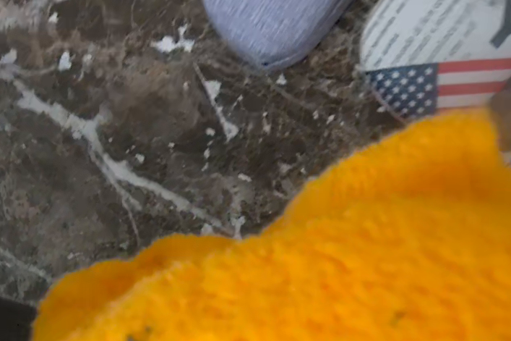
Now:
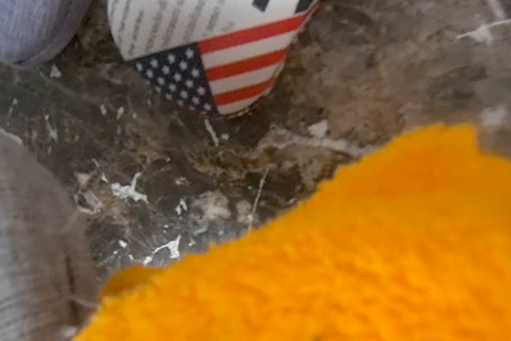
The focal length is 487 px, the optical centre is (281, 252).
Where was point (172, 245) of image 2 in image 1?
hidden
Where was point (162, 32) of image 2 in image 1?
[411, 51]
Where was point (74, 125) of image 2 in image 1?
[287, 124]
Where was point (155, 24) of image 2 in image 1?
[406, 45]
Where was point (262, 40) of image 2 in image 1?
[490, 70]
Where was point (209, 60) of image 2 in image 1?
[443, 78]
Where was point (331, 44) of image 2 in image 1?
out of view
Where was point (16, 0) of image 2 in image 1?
[288, 13]
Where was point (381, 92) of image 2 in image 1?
out of view
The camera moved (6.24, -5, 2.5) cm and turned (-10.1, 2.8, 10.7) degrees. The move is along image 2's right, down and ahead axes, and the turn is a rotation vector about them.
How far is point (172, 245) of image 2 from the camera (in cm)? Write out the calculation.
In image 1: hidden, so can't triangulate
Estimated depth ~ 20.2 cm
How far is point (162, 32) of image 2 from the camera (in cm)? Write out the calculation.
In image 1: (411, 51)
Lens distortion: small, but non-square pixels can throw off triangulation
Estimated depth ~ 15.5 cm
